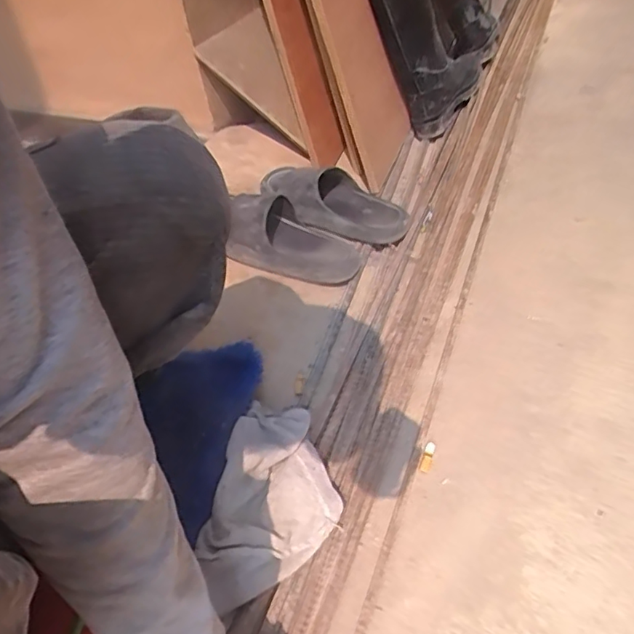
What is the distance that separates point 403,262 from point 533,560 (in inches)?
17.78

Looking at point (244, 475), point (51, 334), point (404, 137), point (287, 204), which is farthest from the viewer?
point (404, 137)

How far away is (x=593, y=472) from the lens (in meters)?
0.590

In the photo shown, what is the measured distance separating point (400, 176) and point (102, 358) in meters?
0.849

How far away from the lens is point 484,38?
1260 mm

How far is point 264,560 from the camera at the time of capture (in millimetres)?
509

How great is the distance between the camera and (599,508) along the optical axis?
1.859 feet

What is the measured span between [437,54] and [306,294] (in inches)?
21.96

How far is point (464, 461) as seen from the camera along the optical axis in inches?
24.01

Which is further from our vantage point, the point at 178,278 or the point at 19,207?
the point at 178,278

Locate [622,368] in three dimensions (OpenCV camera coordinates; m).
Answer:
(0.380, 0.064, 0.675)

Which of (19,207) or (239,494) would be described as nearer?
(19,207)

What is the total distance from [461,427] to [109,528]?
43.5 cm

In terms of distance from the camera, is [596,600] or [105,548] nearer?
[105,548]

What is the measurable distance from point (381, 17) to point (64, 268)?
0.866 meters

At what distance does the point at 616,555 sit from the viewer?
0.536 m

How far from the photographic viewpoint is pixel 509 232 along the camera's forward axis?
37.22 inches

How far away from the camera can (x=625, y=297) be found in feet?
2.513

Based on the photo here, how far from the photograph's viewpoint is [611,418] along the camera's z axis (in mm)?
632

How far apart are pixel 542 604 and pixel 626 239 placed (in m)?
0.623

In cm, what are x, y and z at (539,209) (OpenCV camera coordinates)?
(38.2, -18.5, 93.5)

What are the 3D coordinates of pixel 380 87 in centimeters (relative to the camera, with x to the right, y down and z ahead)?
(12.0, -43.4, 102.7)

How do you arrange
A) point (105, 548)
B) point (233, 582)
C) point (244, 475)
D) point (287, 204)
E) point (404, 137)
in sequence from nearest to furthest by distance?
point (105, 548), point (233, 582), point (244, 475), point (287, 204), point (404, 137)
